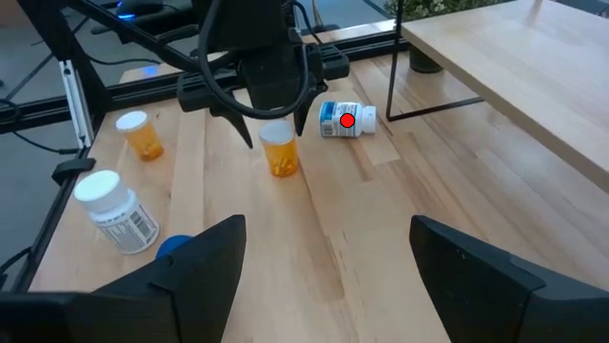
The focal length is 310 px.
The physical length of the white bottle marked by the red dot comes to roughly eighty-two millimetres.
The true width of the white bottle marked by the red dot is fifty-one millimetres.
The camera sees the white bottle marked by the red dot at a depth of four hundred forty-five millimetres.
